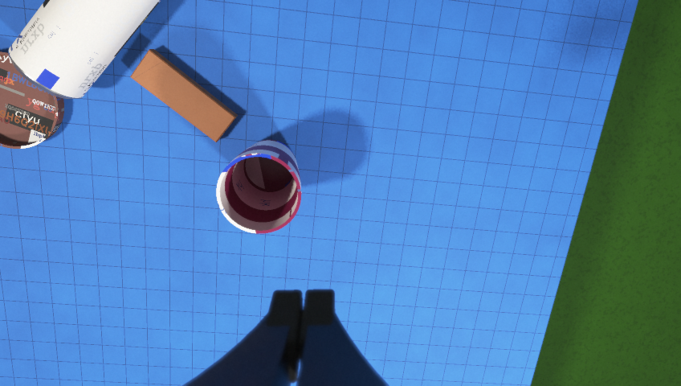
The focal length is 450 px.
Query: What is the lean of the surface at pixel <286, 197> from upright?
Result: ~5°
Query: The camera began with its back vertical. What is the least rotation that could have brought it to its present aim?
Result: ~72°
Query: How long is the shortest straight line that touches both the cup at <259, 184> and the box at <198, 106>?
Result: ~2.2 centimeters
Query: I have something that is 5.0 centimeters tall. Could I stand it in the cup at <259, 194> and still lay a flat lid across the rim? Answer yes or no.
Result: yes
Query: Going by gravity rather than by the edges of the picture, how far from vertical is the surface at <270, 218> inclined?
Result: ~3°
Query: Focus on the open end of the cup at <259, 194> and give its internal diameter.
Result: ~5.3 centimeters
